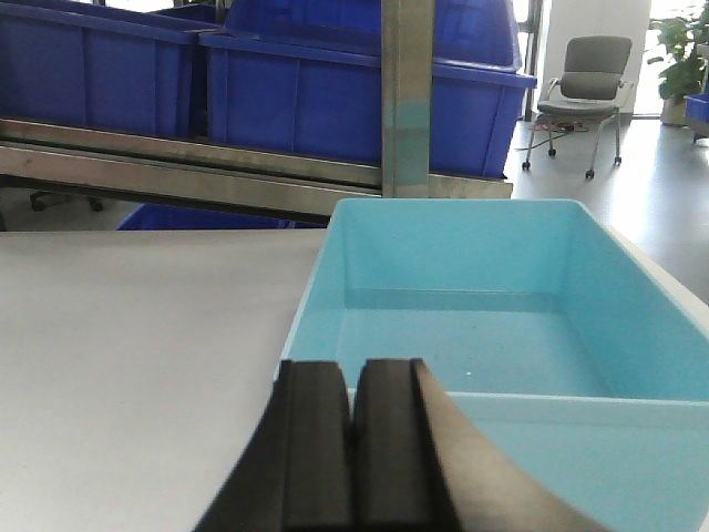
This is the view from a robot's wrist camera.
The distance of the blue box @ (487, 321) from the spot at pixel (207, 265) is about 336 mm.
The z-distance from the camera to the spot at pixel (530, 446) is 268 mm.
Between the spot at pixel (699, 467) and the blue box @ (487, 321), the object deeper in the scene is the blue box @ (487, 321).
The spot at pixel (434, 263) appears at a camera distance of 579 mm.
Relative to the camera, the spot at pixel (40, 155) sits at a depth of 765 mm.
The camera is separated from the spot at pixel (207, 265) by 660 mm.
